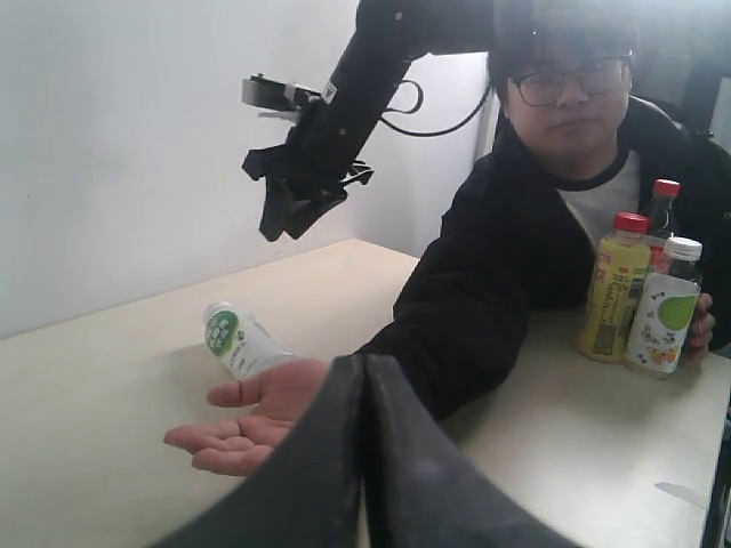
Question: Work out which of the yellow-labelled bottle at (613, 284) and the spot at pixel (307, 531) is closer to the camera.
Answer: Looks like the spot at pixel (307, 531).

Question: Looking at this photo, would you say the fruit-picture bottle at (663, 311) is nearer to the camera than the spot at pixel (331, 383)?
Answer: no

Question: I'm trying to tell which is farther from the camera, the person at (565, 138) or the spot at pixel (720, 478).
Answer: I'd go with the person at (565, 138).

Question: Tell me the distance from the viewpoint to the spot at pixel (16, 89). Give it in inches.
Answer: That's 24.2 inches.

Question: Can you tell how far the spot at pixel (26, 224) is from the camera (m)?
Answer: That's 0.661 meters.

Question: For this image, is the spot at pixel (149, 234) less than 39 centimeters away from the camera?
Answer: no

